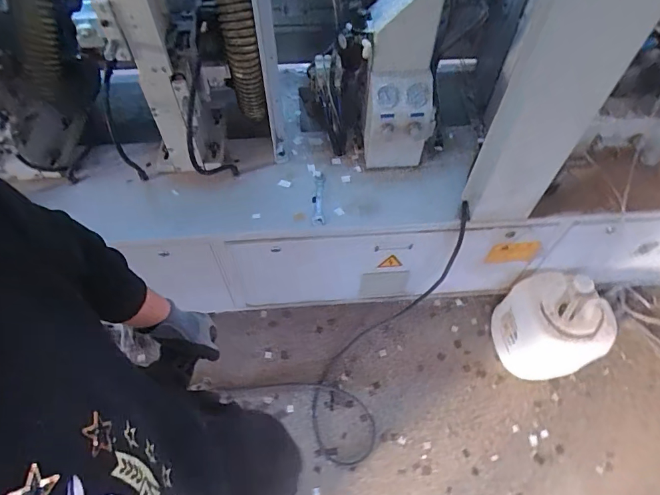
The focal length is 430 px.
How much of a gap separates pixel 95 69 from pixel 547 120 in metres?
1.090

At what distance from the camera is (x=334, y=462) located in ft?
4.527

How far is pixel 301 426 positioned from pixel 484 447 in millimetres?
603

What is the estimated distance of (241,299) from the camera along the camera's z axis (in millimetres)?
1397

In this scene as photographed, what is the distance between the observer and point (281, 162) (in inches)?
49.62

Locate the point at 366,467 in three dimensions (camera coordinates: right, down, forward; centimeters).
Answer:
(11.9, 70.5, 137.6)

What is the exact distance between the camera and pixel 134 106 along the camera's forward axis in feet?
3.897

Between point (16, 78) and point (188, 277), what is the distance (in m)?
0.662

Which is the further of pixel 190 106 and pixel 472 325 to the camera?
pixel 472 325

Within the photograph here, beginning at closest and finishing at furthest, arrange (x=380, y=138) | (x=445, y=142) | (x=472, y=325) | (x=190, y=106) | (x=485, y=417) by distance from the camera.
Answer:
(x=190, y=106)
(x=380, y=138)
(x=445, y=142)
(x=485, y=417)
(x=472, y=325)

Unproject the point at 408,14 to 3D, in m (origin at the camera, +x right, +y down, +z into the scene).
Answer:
(0.172, -0.514, 0.944)

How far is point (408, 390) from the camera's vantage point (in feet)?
4.891

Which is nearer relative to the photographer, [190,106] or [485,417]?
[190,106]

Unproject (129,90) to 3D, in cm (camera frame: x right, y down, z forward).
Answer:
(-53.8, -42.0, 116.0)

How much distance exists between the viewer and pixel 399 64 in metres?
1.034

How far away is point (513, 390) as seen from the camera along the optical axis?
149.5cm

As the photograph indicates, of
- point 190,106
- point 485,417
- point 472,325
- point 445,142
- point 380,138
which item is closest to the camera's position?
point 190,106

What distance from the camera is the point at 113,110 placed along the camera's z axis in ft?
3.936

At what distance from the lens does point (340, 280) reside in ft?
4.500

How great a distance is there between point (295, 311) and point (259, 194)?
57.9 cm

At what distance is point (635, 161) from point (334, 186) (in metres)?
0.851

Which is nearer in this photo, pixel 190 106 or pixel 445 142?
pixel 190 106

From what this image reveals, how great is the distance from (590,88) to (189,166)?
970 millimetres
